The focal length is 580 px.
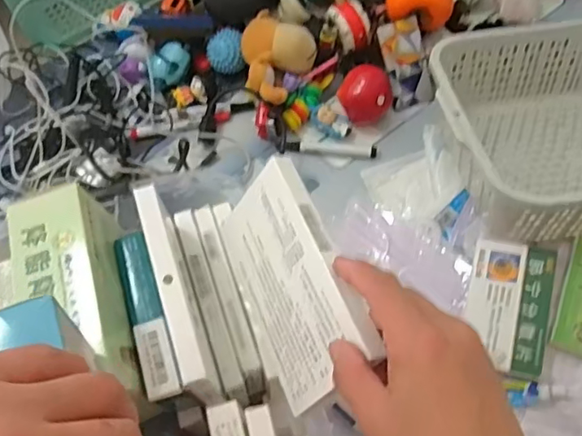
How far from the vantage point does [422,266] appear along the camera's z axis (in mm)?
664

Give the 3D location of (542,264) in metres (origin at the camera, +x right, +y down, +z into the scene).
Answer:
(0.254, 0.047, 0.585)

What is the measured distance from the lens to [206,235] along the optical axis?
0.478 m

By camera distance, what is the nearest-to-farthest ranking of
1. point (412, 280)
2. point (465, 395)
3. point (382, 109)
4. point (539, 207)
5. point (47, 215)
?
point (465, 395) < point (47, 215) < point (539, 207) < point (412, 280) < point (382, 109)

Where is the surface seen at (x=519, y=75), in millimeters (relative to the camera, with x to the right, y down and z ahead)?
(289, -180, 730)

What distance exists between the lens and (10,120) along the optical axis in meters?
0.789

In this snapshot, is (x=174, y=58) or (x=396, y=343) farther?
(x=174, y=58)

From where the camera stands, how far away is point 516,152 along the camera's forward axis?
70.7 cm

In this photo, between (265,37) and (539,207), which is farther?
(265,37)

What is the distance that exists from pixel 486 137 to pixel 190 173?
1.225ft

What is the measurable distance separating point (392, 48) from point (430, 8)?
0.219ft

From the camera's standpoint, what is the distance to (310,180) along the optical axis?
0.732m

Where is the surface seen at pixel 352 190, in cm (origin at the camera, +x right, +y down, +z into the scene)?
(7.6, -3.4, 72.3)

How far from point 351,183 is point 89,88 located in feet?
1.237

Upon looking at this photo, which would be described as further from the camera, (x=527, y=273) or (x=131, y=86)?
(x=131, y=86)

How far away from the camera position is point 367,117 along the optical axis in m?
0.740

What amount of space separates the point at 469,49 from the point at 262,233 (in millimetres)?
432

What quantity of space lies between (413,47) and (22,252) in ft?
1.867

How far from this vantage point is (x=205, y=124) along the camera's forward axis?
76.3 cm

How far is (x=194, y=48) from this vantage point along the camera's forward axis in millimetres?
816

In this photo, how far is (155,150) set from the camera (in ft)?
2.491

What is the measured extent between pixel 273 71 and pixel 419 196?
0.247m

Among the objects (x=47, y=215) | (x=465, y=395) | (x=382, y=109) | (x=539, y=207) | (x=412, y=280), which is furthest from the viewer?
(x=382, y=109)
